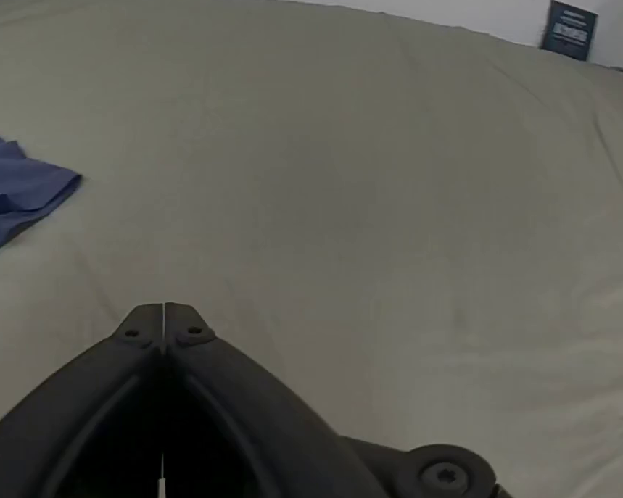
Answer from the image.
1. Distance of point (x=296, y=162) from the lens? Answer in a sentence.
The camera is separated from point (x=296, y=162) by 42.6 centimetres.
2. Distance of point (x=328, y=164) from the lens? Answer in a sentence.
The camera is separated from point (x=328, y=164) by 43.1 centimetres.
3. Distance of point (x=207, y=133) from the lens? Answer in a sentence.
The camera is separated from point (x=207, y=133) by 43.3 centimetres.
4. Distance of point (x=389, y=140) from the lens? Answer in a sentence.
The camera is separated from point (x=389, y=140) by 48.3 centimetres.
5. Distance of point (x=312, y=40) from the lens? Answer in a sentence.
The camera is separated from point (x=312, y=40) by 68.4 centimetres.
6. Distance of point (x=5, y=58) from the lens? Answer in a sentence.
The camera is separated from point (x=5, y=58) by 48.3 centimetres.
